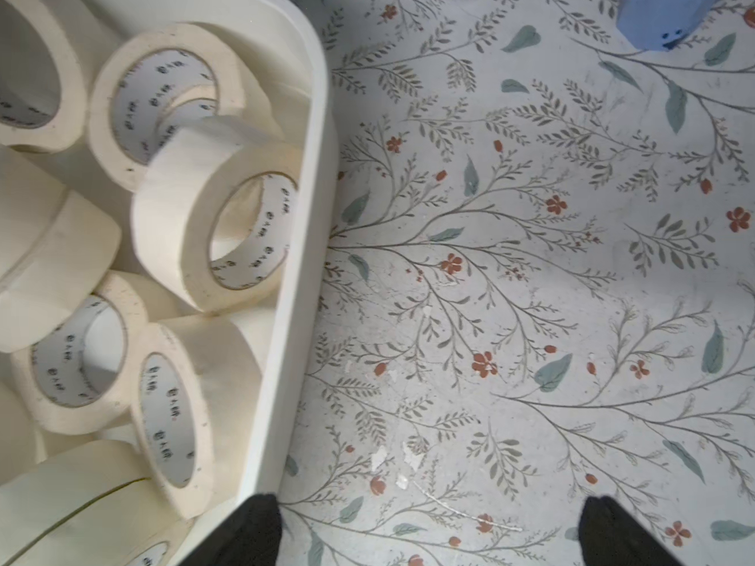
If the topmost roll at [17, 97] gets towed away from the middle of the image, which side goes last, right or left? -> right
Would pushing the tape roll at [173, 78] to the right, as seen from the camera, move it toward the topmost roll at [17, 97]? -> no
If a left-to-right scan line sweeps across the photo, does it pass the gripper after or before the tape roll at [173, 78]? -> after
